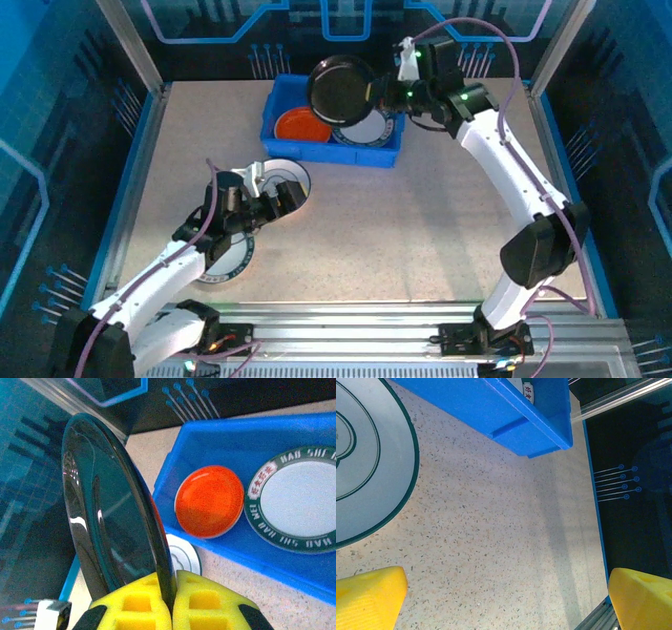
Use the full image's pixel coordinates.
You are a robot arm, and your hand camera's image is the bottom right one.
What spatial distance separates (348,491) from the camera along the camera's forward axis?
174mm

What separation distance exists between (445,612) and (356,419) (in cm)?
21.4

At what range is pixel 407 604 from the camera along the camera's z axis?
19.6cm

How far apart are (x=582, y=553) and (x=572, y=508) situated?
12.5 centimetres

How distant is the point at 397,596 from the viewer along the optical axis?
88 mm

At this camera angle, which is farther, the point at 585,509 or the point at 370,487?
the point at 585,509

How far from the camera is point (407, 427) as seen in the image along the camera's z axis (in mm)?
208

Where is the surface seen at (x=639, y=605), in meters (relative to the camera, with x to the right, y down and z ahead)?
(0.049, 0.037, 0.073)

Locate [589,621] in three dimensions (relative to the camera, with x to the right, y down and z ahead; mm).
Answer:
(220, 302, 518)

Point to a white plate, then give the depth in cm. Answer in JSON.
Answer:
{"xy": [362, 467], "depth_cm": 18.6}

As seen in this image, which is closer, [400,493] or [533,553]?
[400,493]

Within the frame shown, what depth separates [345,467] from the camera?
0.18 m

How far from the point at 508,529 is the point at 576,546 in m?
0.28

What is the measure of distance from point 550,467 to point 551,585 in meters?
0.26

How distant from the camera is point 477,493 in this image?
11.50 inches

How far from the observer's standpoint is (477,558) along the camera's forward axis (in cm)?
27.2

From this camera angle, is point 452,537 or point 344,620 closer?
point 344,620

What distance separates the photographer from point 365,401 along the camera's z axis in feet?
0.64

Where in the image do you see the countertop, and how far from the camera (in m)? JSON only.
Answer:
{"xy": [493, 535], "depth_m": 0.302}
